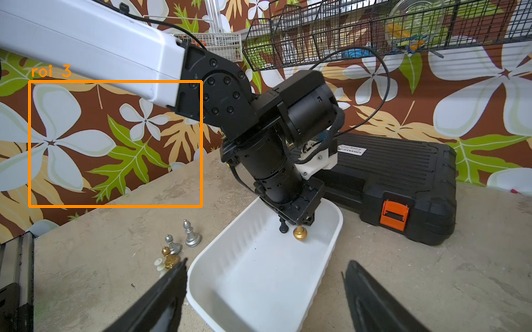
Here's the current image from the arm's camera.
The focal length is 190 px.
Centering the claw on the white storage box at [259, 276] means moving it 10 mm left and 199 mm down.
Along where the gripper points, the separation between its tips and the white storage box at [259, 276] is 134 mm.
